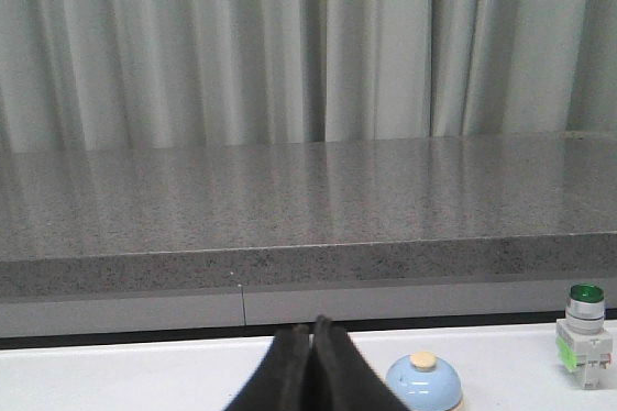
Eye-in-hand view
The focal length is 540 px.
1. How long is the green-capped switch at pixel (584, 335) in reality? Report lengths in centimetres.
8.5
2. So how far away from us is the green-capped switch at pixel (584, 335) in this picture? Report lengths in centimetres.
43.1
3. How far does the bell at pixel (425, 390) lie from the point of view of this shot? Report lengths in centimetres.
40.2
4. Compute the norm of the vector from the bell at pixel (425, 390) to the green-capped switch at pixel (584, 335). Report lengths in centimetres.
14.0
